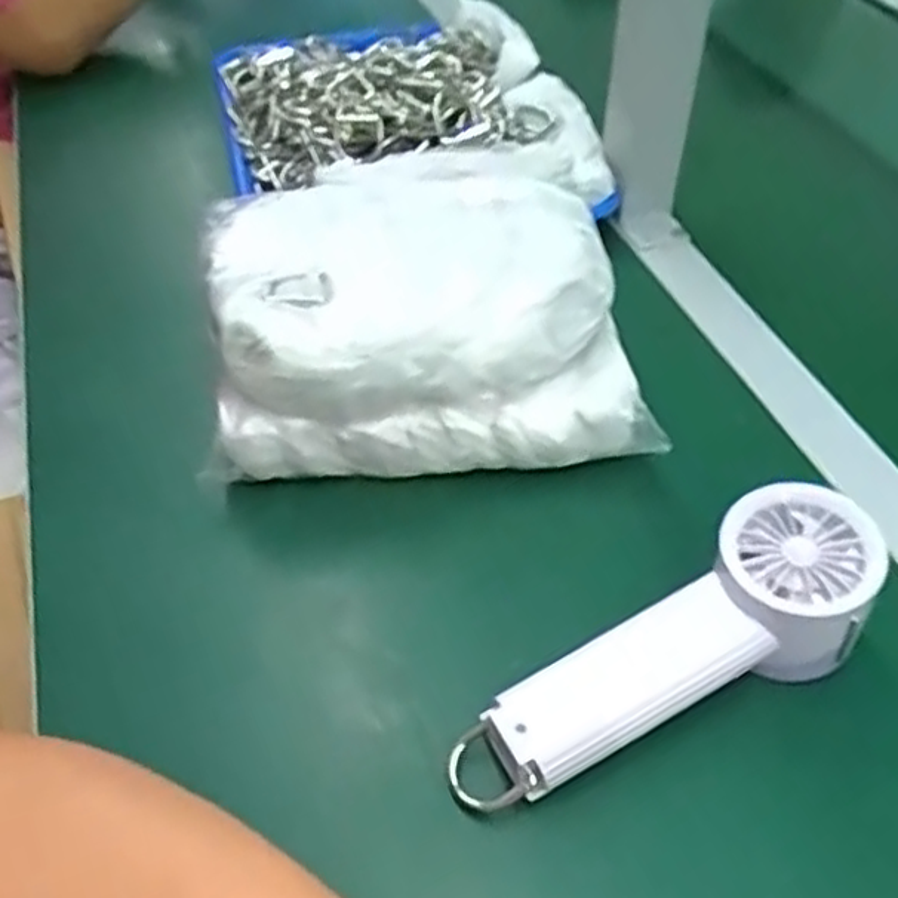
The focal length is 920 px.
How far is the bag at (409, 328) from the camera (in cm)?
51.1
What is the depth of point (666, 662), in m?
0.353
